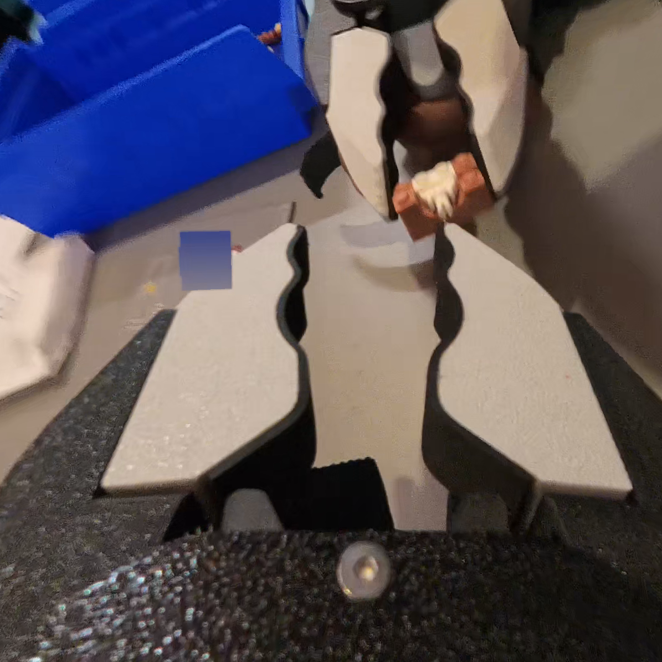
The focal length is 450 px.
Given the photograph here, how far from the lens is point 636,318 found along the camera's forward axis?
19.2 cm

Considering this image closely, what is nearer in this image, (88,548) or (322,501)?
(88,548)

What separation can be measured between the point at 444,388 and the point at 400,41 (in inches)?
7.32

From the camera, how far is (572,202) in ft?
0.74

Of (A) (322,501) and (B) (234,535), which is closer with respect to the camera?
(B) (234,535)

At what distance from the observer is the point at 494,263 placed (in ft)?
0.34

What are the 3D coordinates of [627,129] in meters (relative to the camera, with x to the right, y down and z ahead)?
(0.170, -0.115, 0.226)

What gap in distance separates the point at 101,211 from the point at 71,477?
0.39 metres

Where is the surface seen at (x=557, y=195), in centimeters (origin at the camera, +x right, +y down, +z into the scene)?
(12.8, -7.6, 23.1)

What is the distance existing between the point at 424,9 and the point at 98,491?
8.24 inches

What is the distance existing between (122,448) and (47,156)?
0.35 m

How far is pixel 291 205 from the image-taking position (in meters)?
0.32

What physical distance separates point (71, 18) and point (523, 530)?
1.865 feet

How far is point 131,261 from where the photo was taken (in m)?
0.38

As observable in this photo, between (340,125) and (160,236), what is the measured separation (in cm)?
24.7

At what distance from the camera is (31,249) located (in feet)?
1.50

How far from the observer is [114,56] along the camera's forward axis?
17.95 inches

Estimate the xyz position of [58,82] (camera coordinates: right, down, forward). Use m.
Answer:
(-0.293, -0.271, 0.479)

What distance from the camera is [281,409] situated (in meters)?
0.07

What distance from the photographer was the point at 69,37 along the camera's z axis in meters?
0.44
